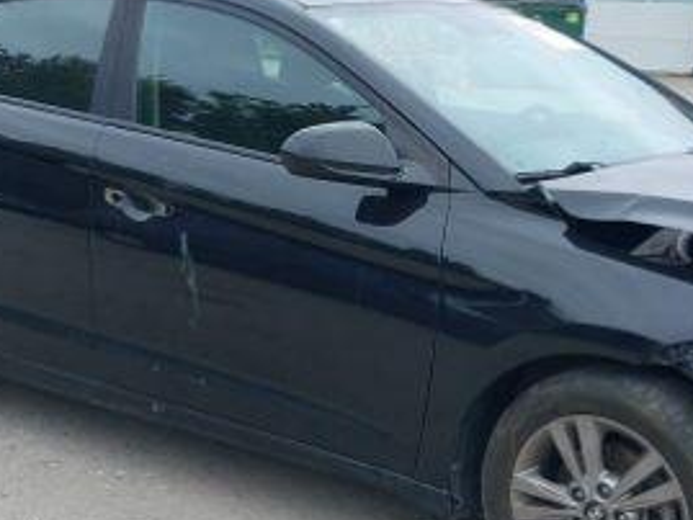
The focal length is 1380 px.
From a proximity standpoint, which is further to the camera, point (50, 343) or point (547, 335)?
point (50, 343)

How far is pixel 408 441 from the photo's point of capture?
148 inches

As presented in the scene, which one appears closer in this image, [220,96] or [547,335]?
[547,335]

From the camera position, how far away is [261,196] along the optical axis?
3.96m

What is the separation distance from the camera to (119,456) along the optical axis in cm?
464

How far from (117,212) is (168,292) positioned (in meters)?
0.31

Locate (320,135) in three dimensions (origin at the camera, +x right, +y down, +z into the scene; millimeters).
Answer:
(-67, -326, 3633)

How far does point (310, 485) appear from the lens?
4.45m

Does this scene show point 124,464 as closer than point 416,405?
No

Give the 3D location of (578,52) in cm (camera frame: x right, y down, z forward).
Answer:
(81, -72, 482)

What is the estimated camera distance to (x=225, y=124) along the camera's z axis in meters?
4.15

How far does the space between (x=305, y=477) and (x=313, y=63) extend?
1383 millimetres

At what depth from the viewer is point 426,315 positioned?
3664 mm

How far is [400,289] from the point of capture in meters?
3.71

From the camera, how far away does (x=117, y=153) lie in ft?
14.0

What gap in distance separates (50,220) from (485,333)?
1.61 metres

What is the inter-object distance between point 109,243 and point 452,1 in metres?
1.48

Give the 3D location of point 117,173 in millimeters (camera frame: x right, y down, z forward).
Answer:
(-702, -262, 4261)

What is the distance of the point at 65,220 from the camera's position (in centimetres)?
440

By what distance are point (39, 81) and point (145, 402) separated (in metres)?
1.14

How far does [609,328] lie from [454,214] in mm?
556
